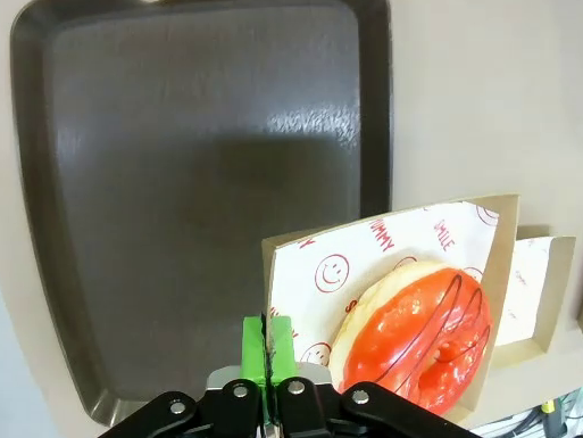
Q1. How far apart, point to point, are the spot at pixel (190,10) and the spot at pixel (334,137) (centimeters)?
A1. 15.2

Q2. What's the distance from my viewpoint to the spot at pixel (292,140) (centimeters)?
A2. 32.2

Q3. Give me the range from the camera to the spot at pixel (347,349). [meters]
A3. 0.163

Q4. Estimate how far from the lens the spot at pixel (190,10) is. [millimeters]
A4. 282

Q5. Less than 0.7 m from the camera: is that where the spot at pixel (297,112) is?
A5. Yes.

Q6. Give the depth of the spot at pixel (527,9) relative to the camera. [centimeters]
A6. 32.1

